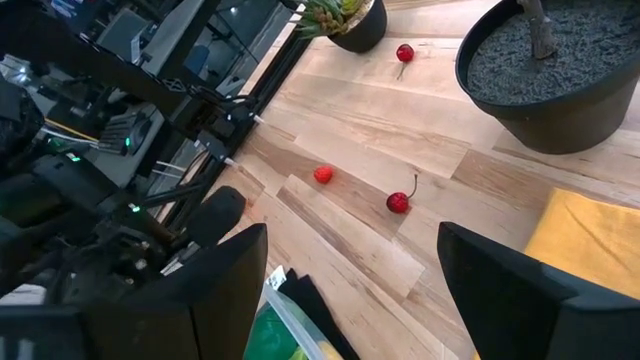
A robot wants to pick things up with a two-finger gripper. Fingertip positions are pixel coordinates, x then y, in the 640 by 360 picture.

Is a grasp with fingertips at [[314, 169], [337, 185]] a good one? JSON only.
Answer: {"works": true}

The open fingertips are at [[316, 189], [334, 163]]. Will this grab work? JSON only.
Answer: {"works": true}

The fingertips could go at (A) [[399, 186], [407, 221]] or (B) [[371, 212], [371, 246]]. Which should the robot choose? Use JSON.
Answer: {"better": "A", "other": "misses"}

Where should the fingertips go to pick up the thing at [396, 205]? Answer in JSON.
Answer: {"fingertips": [[397, 189], [402, 221]]}

